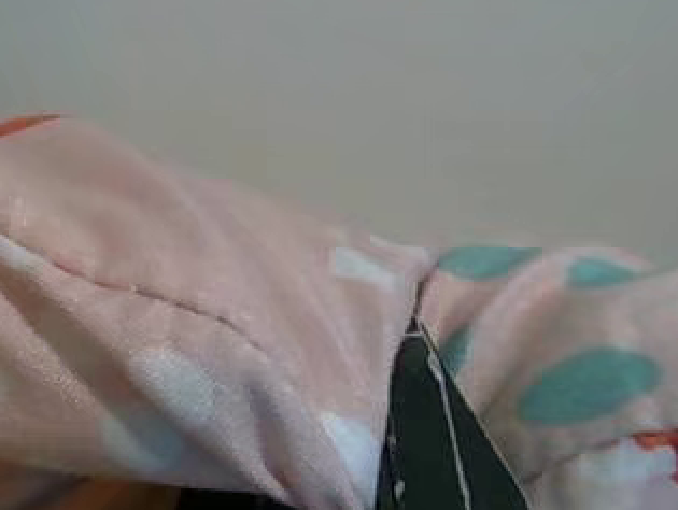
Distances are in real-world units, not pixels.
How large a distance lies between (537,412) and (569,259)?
0.027 m

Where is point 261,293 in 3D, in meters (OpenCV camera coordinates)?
(-0.007, 0.003, 0.076)

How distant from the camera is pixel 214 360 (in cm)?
6.9

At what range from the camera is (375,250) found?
0.325 feet

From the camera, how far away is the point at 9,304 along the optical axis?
7.2cm

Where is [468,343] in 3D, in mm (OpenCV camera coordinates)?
(15, 10, 103)

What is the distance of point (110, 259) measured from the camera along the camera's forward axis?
73 mm

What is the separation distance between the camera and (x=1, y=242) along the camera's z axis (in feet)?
0.234

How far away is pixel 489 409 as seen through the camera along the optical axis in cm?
9.9

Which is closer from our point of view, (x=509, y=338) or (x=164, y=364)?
(x=164, y=364)

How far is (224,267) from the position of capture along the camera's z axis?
0.075 m

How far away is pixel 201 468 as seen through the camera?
0.232 feet

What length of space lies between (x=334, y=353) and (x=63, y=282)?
0.96 inches

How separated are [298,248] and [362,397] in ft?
0.056

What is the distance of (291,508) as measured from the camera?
7.3 centimetres

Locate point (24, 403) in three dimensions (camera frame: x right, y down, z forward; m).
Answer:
(-0.026, 0.012, 0.071)
